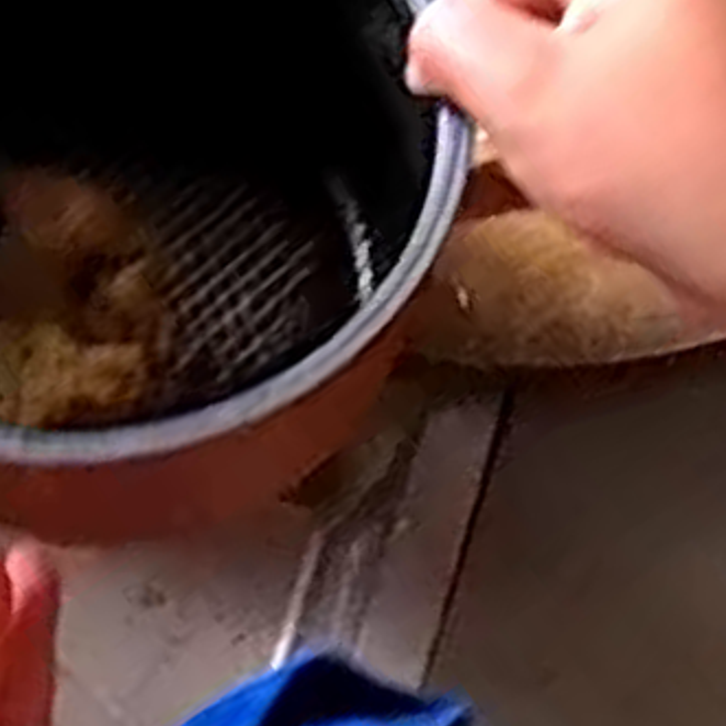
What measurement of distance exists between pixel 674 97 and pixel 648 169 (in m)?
0.015

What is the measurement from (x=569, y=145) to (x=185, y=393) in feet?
0.520

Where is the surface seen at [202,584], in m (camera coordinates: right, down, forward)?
(-0.069, 0.096, 0.670)

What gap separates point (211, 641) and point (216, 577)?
0.089ft

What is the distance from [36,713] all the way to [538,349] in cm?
20.6

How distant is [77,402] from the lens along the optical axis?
405 millimetres

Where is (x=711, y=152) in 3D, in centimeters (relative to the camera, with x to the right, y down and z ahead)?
(6.9, -4.2, 31.7)

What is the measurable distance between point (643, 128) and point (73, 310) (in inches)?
6.84

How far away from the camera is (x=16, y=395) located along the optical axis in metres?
0.400

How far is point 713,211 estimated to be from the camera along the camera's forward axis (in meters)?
0.318

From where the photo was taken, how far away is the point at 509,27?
340 millimetres

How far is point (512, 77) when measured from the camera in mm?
334

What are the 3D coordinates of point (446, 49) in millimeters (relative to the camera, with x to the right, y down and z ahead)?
(18, -68, 342)

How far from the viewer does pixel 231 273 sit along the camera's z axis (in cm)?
45.8

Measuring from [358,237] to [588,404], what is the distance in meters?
0.153

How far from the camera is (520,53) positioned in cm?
33.6

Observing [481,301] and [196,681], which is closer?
[481,301]

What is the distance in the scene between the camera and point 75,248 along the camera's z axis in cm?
42.3

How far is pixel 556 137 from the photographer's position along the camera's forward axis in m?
0.327
